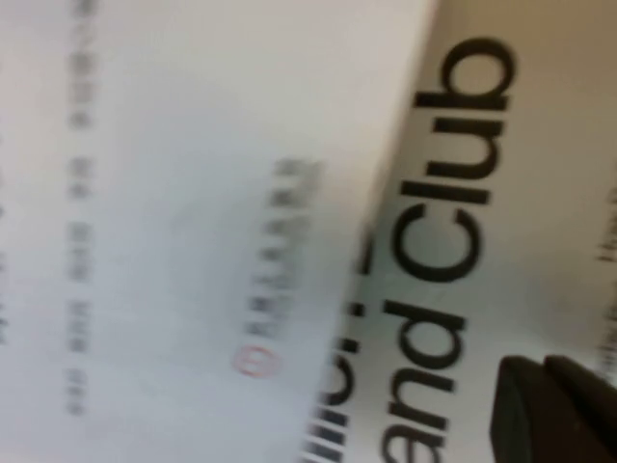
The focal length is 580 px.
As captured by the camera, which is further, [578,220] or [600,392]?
[578,220]

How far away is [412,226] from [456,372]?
0.039m

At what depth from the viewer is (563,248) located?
0.435ft

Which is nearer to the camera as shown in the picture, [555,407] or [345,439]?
[555,407]

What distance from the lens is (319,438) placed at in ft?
0.556

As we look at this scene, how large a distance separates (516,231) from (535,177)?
0.044 ft

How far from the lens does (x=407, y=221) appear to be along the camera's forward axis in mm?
149

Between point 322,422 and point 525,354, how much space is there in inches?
2.40

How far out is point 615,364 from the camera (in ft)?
0.431

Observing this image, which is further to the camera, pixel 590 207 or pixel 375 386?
pixel 375 386

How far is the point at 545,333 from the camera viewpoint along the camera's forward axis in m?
0.137

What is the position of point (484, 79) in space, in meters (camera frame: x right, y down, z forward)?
(0.042, -0.037, 0.134)

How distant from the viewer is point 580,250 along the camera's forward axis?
131 mm

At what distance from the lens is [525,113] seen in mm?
131

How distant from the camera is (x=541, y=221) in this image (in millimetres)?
134

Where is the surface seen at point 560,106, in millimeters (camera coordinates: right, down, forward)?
(57, -29, 128)

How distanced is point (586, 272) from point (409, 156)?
0.049 meters

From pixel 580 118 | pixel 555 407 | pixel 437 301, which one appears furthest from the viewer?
pixel 437 301

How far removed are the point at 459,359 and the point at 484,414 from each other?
1.5cm

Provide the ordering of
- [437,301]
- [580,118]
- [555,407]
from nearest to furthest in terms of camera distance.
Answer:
[555,407] < [580,118] < [437,301]

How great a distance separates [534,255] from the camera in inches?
5.34

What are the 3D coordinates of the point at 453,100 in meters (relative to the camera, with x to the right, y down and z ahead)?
(0.036, -0.033, 0.138)

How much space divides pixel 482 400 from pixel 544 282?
0.112 ft
